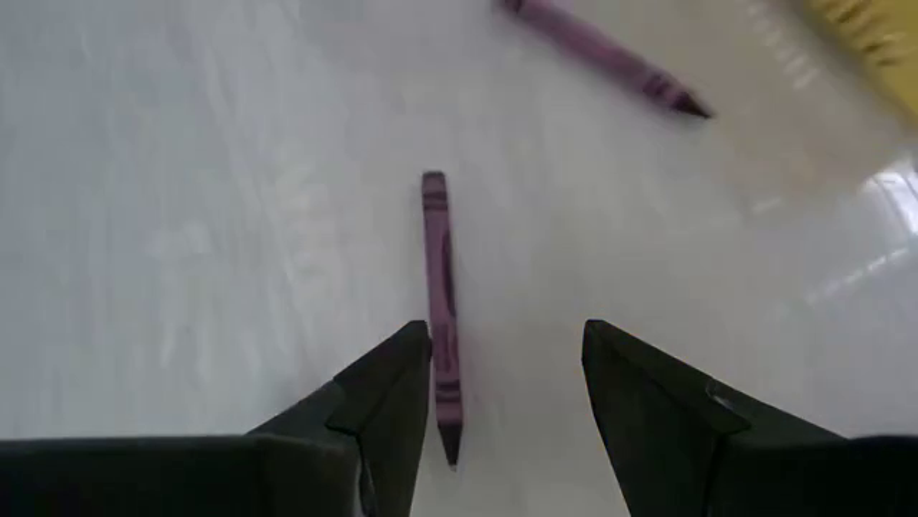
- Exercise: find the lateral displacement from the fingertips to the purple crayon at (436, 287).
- Left: 0.019 m.
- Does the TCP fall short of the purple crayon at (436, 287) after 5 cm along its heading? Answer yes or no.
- No.
